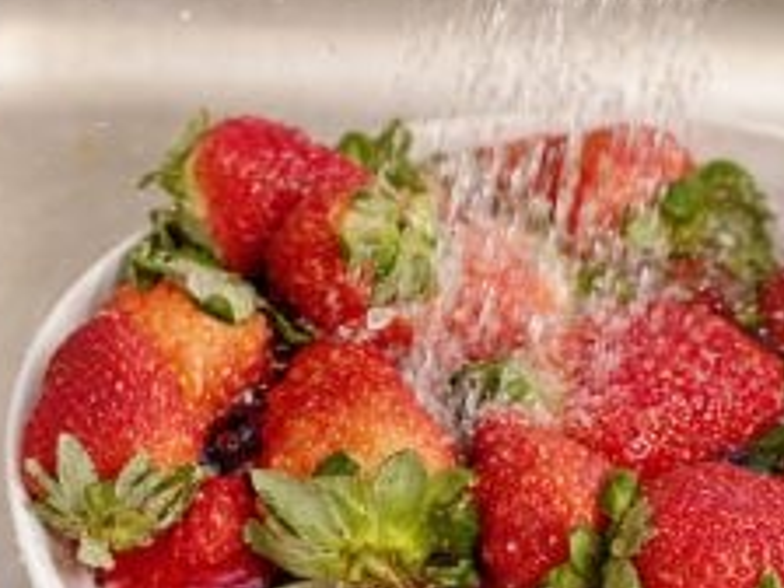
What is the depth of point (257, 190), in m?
0.66
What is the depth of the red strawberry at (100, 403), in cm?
60.2
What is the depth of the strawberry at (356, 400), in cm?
60.2
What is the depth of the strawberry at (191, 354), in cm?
63.1
